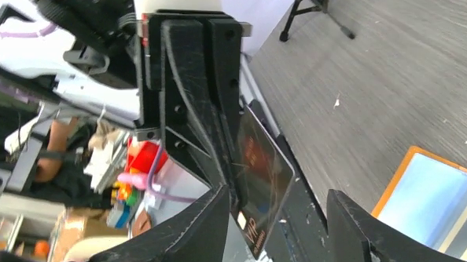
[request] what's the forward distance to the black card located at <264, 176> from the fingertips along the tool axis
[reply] ~3.0 centimetres
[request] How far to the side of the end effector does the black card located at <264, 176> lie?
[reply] Left: 0.7 centimetres
